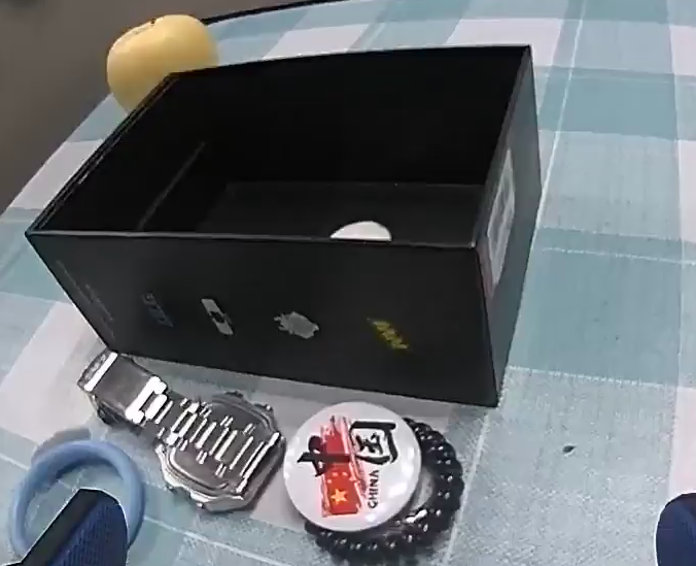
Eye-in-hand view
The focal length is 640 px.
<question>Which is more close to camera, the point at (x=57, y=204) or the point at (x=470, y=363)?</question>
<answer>Going with the point at (x=470, y=363).</answer>
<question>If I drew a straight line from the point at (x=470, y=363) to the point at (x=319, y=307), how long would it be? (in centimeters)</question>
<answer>Looks like 4.9cm.</answer>
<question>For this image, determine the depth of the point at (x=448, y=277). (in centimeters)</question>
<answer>16.4cm from the camera.</answer>
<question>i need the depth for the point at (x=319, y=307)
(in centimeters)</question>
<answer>Around 19.3cm.</answer>
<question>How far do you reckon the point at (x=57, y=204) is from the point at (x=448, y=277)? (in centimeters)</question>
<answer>Somewhere around 16.0cm.</answer>
